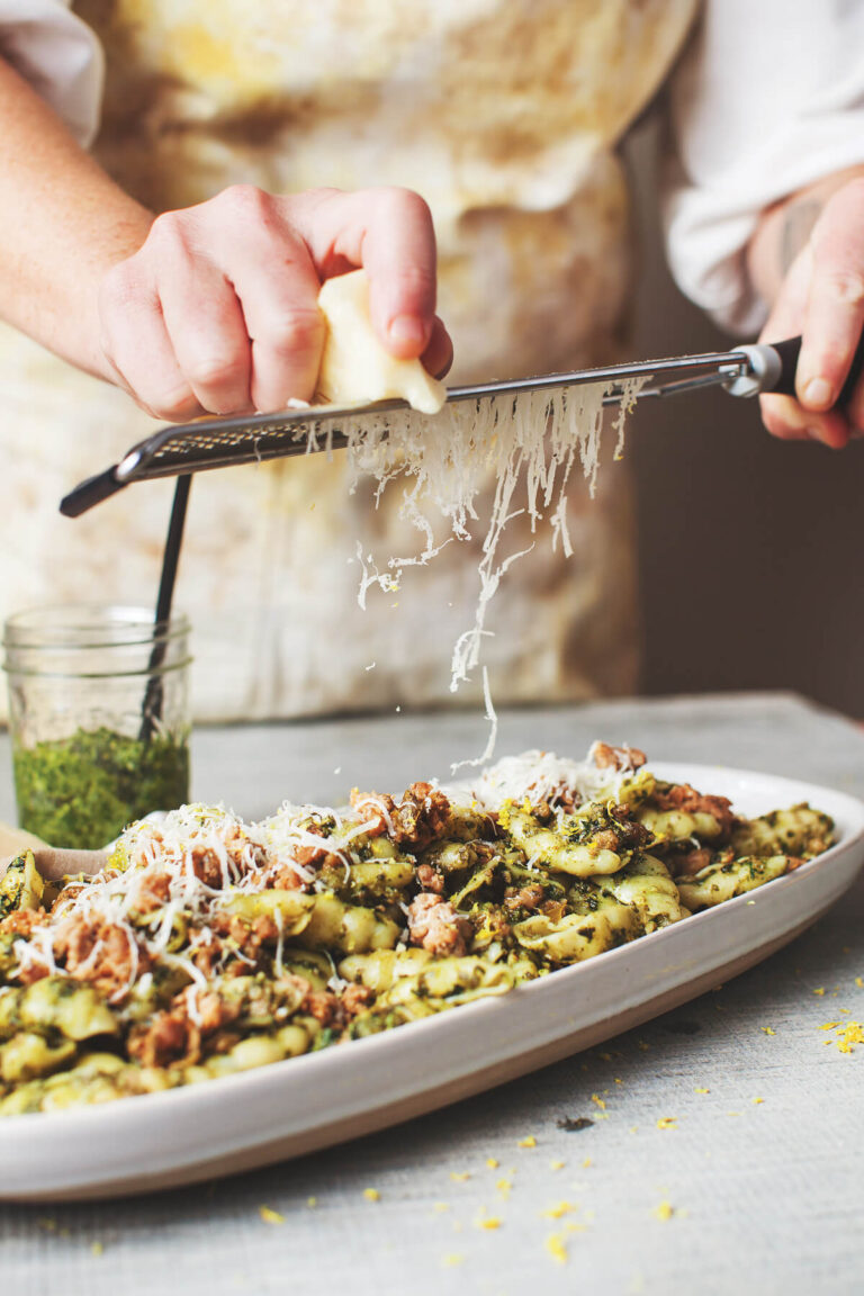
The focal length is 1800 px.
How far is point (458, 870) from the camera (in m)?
0.529
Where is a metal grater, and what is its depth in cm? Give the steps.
Position in the image: (330, 437)
Opposite edges: (65, 500), (795, 354)
Span in pixels = √((795 - 65)² + (500 - 354)²) = 744 px
Physical span ≈ 22.2 cm
Depth = focal length · physical span / span in pixels = 1800 · 22.2 / 744 = 53.7 cm
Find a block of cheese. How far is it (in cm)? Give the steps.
Position in the image: (366, 354)
Opposite edges: (320, 291), (421, 412)
Span in pixels = √((421 - 320)² + (412 - 291)²) = 158 px
Physical span ≈ 4.5 cm
Depth = focal length · physical span / span in pixels = 1800 · 4.5 / 158 = 51.3 cm
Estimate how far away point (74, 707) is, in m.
0.675
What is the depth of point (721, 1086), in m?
0.514
